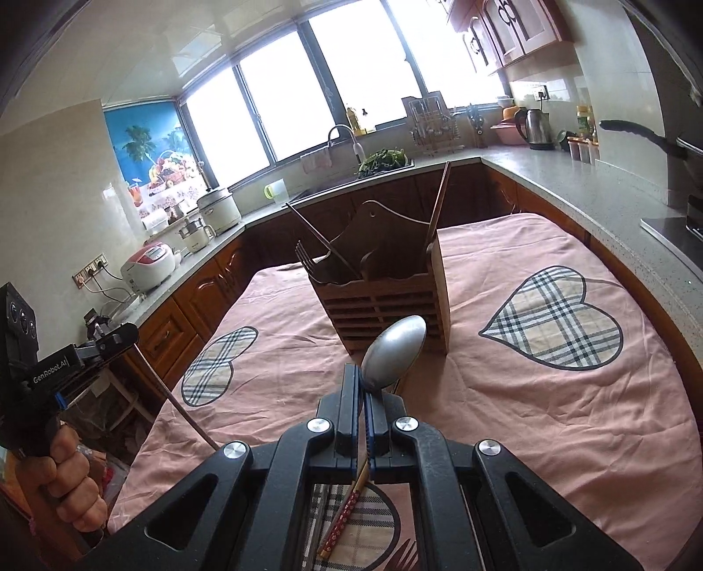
In this picture, the wooden utensil holder at (360, 308) is positioned, with respect to the kettle at (538, 131), to the left.
Horizontal move in the image needed to bring the metal spoon at (394, 352) to the kettle at (538, 131): right.
To sit at the horizontal centre of the frame, the pink cloth at (552, 409) should move left.
the depth move for the wooden utensil holder at (360, 308) to reach the kettle at (538, 131), relative to the camera, is farther
In distance from the camera, the kettle at (538, 131) compared with the pink cloth at (552, 409) is farther.
Pushing the wooden utensil holder at (360, 308) to the metal spoon at (394, 352) moves it, in depth from the camera, closer
the on-screen vertical direction for getting the wooden utensil holder at (360, 308) to the pink cloth at (552, 409) is down
